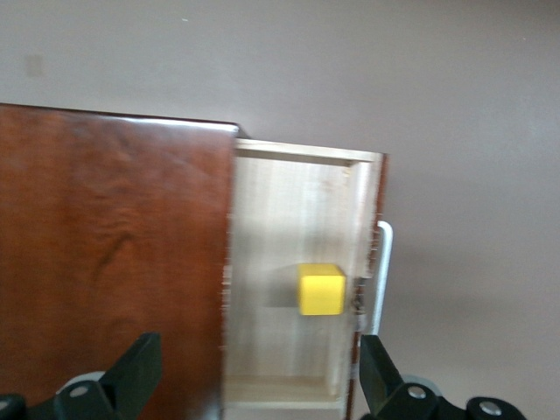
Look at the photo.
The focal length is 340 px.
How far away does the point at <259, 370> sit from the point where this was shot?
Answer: roughly 46.5 cm
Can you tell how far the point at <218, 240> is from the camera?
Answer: roughly 33.6 cm
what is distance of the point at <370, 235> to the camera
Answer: roughly 38.0 cm
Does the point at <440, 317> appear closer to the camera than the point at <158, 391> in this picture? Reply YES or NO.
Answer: NO
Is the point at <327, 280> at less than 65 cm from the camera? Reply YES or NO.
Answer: YES
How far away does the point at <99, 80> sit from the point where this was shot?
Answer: roughly 49.9 cm
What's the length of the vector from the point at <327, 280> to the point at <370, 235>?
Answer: roughly 7.3 cm
